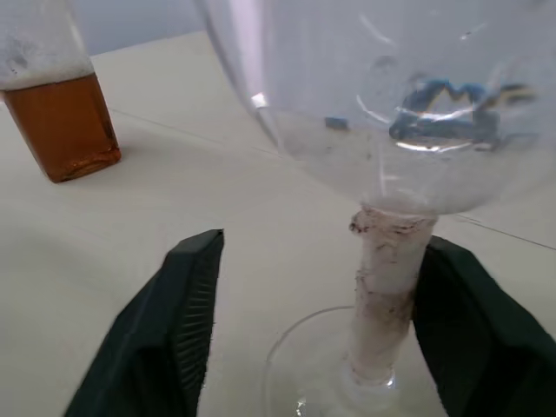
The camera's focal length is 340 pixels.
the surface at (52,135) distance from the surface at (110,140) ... 0.040 m
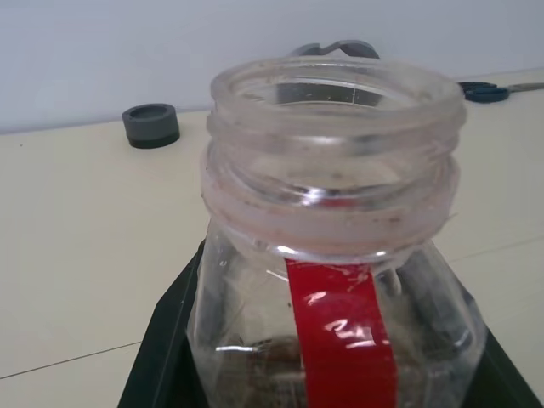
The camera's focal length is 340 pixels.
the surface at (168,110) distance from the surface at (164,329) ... 0.402 m
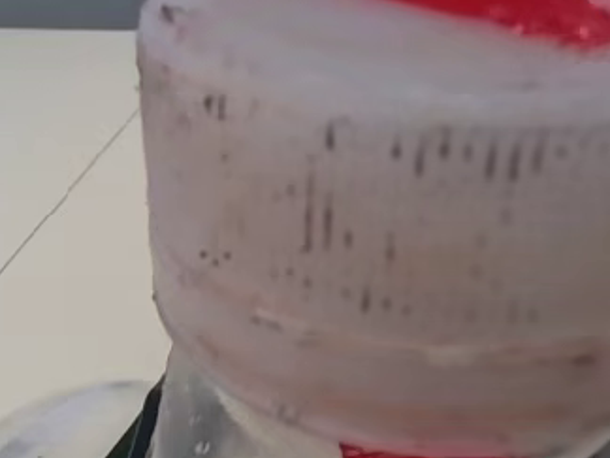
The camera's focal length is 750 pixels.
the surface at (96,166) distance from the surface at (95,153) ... 0.017 m
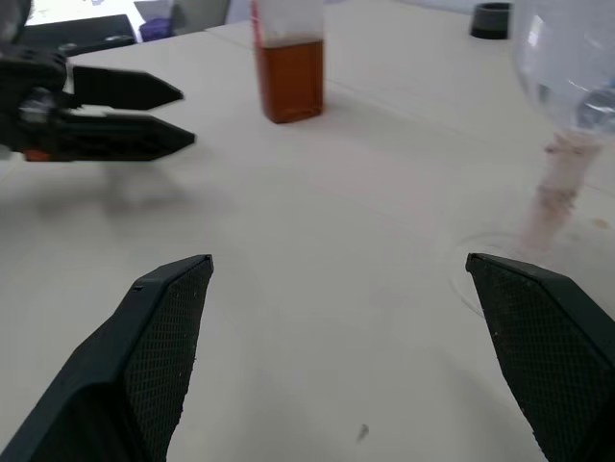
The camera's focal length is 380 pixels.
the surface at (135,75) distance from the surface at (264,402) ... 0.237 m
